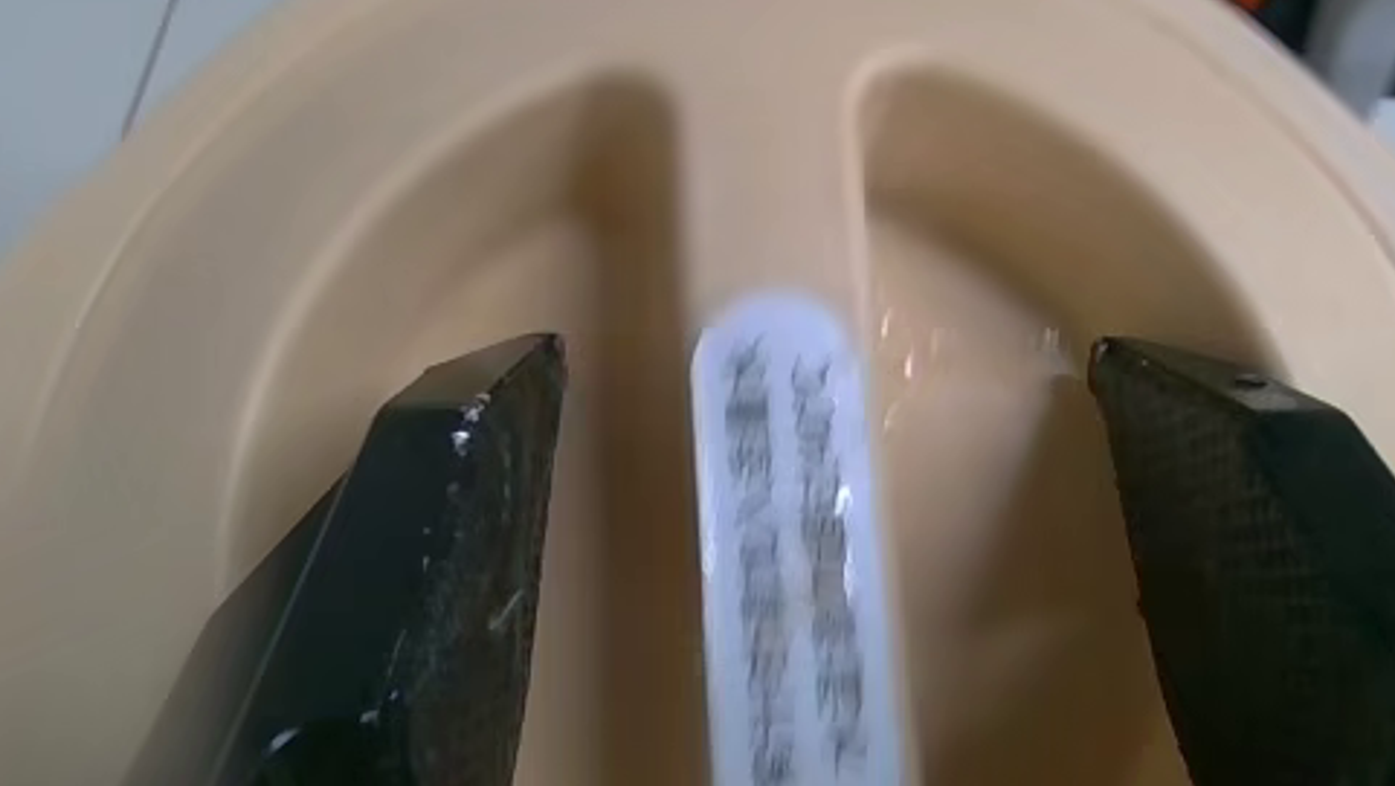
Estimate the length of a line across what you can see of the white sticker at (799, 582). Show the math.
Physical size ~ 1.2 cm
Edge pixels: (702, 591), (879, 576)
Size in pixels = sqrt((879 - 702)**2 + (591 - 576)**2) = 178 px
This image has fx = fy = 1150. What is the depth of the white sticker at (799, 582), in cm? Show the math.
Depth = focal length * physical size / size in pixels = 1150 * 1.2 / 178 = 7.8 cm
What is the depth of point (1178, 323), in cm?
10.6
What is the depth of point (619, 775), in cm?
9.2
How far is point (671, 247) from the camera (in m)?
0.096
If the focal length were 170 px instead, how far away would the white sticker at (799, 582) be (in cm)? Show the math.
Depth = focal length * physical size / size in pixels = 170 * 1.2 / 178 = 1.1 cm
